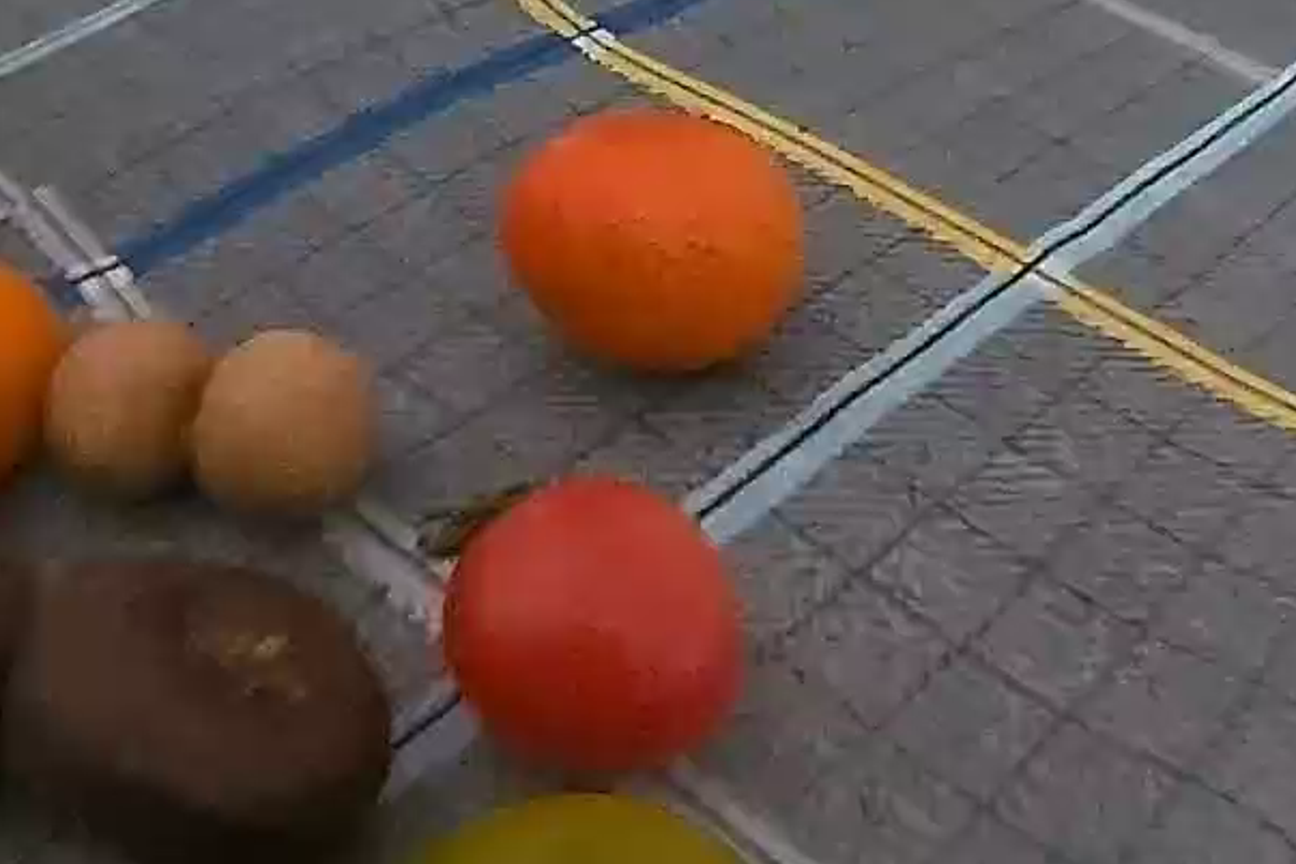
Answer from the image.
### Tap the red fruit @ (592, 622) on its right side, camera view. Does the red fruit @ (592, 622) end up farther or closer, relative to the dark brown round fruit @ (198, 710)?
Closer

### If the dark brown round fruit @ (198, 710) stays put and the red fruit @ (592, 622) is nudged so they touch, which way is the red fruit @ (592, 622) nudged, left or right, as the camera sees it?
Left

